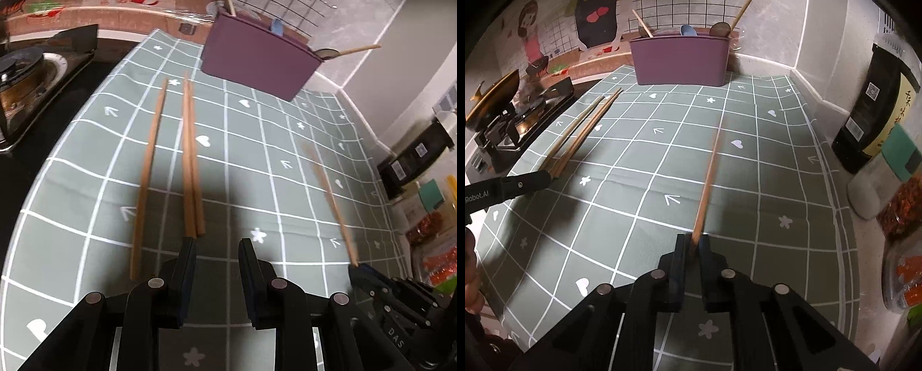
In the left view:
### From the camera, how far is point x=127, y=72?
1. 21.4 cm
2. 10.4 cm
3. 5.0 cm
1. 21.4 cm

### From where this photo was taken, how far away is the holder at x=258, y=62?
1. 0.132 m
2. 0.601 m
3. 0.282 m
3. 0.282 m

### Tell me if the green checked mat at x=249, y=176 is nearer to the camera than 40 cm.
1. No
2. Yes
2. Yes

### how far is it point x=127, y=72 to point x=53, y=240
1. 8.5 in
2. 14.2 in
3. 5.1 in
1. 8.5 in

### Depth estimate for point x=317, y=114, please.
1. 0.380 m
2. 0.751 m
1. 0.380 m

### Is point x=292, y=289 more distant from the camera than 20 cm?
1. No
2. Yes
1. No

